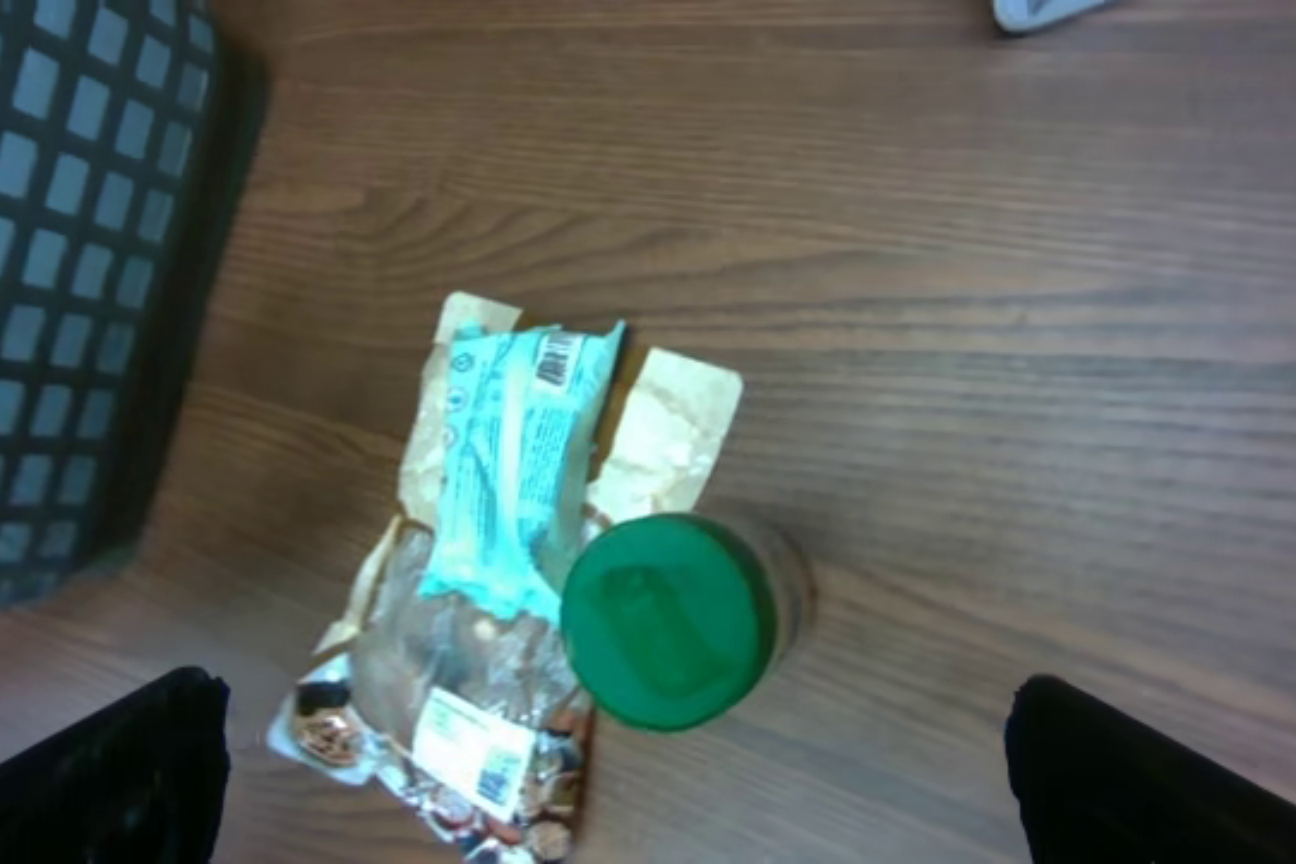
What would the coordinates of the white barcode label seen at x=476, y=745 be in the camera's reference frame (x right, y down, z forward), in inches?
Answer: (-2.5, 5.0, 12.3)
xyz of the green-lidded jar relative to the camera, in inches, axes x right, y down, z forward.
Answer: (0.6, 2.0, 9.2)
